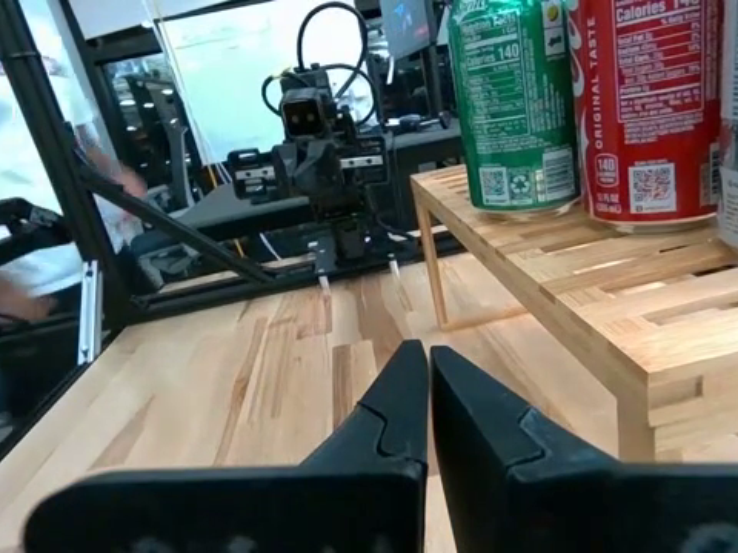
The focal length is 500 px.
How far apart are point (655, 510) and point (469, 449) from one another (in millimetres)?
39

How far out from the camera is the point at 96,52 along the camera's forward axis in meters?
3.428

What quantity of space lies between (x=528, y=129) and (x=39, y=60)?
681 mm

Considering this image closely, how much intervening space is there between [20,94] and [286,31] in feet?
9.451

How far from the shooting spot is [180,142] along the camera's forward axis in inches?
125.39

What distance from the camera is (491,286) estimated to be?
62.0 centimetres

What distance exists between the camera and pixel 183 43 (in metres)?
3.206

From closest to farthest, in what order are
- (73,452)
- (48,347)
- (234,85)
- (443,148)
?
(73,452)
(48,347)
(443,148)
(234,85)

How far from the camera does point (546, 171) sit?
9.83 inches

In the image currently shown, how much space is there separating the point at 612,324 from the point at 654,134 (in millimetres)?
88

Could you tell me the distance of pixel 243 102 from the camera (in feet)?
10.773

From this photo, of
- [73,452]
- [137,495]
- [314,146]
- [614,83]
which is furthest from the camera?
[314,146]

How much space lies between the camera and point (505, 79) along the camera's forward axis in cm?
23.7

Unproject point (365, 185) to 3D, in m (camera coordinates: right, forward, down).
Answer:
(-0.004, 0.588, -0.108)

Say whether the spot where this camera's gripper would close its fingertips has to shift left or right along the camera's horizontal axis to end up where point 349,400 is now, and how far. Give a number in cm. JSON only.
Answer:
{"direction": "left", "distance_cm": 3.2}

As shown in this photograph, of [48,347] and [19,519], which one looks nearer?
[19,519]

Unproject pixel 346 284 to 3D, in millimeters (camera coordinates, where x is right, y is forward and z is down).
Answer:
(-32, 739, 12)

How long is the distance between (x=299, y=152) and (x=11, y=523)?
0.423m

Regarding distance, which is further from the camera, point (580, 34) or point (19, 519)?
point (19, 519)

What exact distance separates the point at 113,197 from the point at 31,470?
0.381 meters

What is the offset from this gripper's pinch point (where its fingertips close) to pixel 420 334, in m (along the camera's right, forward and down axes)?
(0.041, 0.433, 0.044)

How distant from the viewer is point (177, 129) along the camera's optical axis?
3.227m

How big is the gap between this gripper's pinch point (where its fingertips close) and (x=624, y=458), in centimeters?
8.2

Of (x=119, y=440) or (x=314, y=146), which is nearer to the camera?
(x=119, y=440)

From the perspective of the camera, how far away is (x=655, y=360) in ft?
0.418

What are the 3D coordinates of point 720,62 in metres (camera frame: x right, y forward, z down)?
(0.127, 0.173, -0.078)

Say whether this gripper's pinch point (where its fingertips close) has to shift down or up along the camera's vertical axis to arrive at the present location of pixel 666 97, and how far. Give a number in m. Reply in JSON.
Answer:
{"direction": "up", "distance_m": 0.086}
